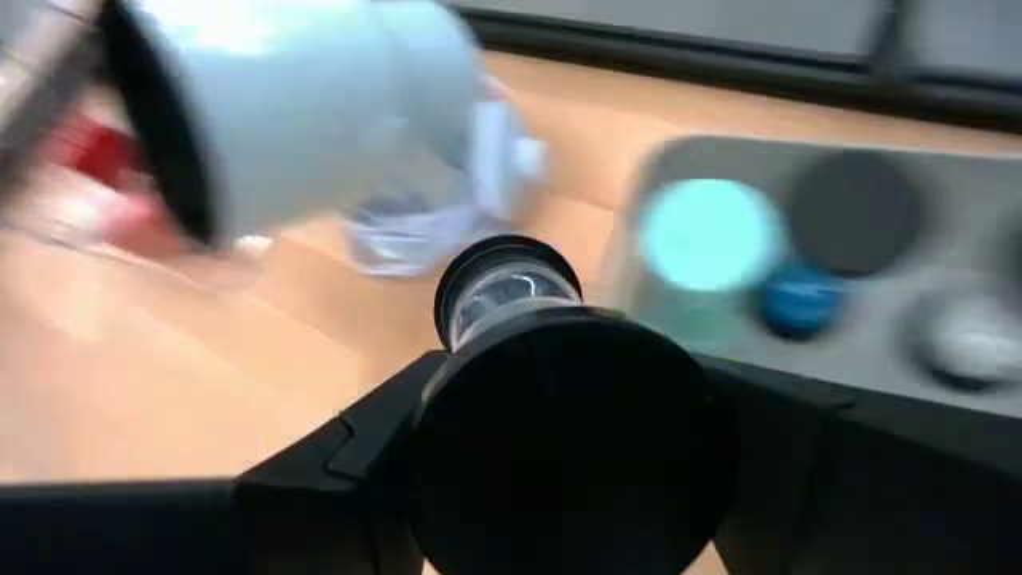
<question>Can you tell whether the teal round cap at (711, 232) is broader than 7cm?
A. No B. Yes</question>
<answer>A</answer>
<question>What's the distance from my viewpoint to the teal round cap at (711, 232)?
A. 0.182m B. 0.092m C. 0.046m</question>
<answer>A</answer>
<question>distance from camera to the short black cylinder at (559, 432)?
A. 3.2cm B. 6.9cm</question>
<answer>B</answer>
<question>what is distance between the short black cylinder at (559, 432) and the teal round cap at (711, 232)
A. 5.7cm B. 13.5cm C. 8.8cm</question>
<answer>B</answer>
